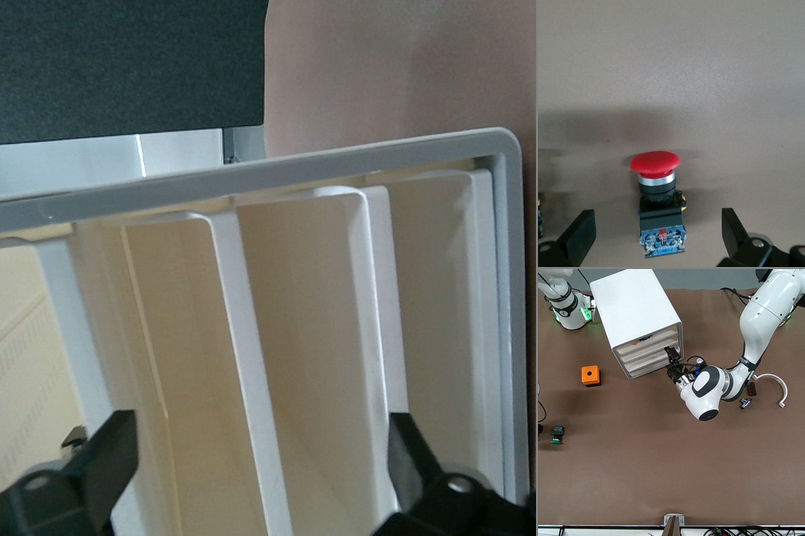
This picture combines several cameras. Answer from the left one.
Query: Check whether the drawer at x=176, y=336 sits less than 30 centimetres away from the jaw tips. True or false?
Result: false
